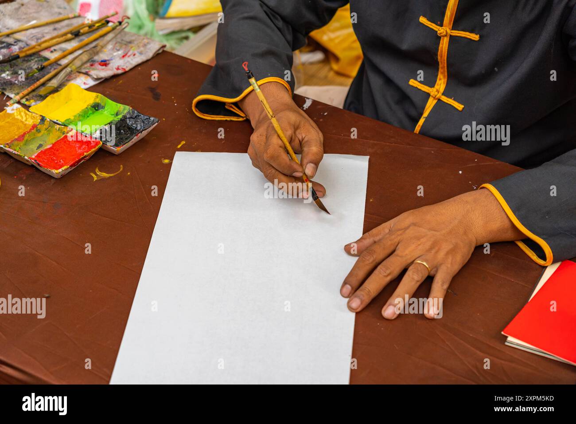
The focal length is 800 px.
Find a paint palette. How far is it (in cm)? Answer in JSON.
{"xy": [97, 117], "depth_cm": 102.8}
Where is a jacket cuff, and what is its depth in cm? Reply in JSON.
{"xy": [226, 103], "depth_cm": 105.8}
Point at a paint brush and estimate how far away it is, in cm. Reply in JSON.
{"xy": [281, 134], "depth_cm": 93.6}
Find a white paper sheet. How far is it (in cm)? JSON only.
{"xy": [245, 278], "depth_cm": 87.0}
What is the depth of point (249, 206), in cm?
94.6
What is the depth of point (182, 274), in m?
0.88
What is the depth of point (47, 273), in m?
0.88
